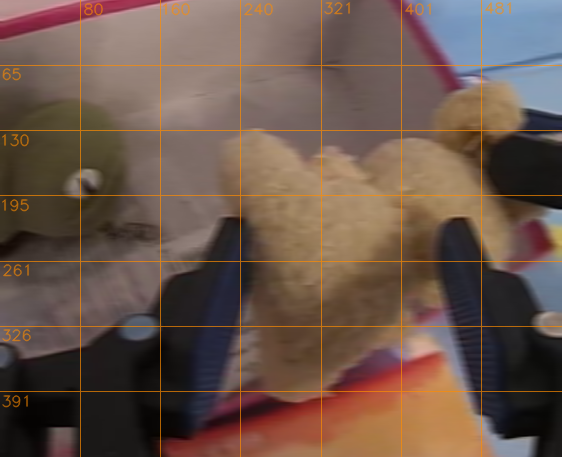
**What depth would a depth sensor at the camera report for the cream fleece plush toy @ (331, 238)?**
11.0 cm.

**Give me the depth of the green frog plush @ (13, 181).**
19.9 cm.

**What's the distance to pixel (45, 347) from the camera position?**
21.7 cm.

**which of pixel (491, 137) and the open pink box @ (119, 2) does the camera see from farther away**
The open pink box @ (119, 2).

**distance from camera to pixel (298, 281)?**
10.9 cm.

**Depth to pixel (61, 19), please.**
19.5 cm.

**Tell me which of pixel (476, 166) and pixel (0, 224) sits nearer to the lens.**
Pixel (476, 166).

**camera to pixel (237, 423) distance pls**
18.8 cm.

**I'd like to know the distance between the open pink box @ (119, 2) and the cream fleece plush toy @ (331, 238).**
15.8 cm.

